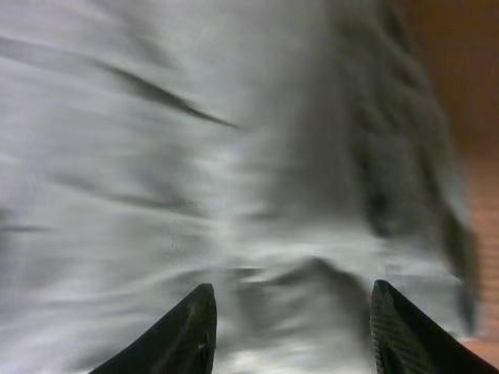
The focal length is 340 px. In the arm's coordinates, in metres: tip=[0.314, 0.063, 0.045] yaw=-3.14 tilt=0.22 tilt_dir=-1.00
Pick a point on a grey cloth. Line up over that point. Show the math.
Grey cloth: pixel (207, 144)
Going straight down, the gripper lands at: (306, 234)
Gap right in the image ≈ -0.043 m
Gap up in the image ≈ 0.039 m
Image right, in the arm's axes = (cos(yaw), sin(yaw)) = (cos(-3.14), sin(-3.14)) = (-1.000, -0.002)
Image up, in the arm's axes = (-sin(yaw), cos(yaw)) = (0.002, -1.000)
Move = gap right × image right + gap up × image up = -0.043 × (-1.000, -0.002) + 0.039 × (0.002, -1.000) = (0.043, -0.039) m
Target = tip + move = (0.314, 0.063) + (0.043, -0.039) = (0.357, 0.024) m
Length of the move = √(0.043² + (-0.039)²) = 0.058 m
Lined up before the move (within 0.02 m)? 0.058 ≥ 0.02, so no
